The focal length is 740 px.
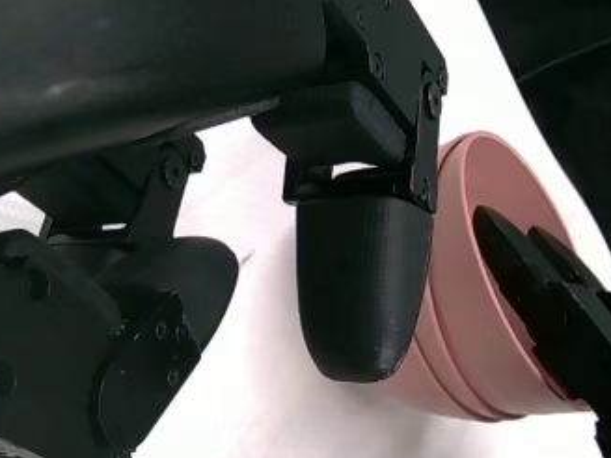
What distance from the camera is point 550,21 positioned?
879 mm

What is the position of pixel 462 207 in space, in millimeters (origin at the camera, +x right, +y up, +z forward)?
(61, 8, 283)

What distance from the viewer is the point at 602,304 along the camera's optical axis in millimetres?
290

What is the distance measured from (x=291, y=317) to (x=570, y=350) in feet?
0.377

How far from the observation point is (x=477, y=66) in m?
0.519

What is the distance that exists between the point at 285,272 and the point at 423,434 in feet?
0.380

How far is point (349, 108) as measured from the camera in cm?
11.3

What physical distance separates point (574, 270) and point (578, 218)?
0.311 metres

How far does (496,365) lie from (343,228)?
0.563ft

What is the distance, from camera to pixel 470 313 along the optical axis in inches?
10.95

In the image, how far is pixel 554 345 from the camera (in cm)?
28.1

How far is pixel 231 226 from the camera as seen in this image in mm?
304

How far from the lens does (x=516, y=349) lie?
27.2 cm

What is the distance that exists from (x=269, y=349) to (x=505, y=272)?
0.335ft

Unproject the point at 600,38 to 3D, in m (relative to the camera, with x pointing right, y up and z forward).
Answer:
(0.343, 0.222, 0.853)

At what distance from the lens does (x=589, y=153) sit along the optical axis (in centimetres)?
88.1

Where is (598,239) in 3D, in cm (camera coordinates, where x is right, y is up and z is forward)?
(25.1, -0.9, 62.1)
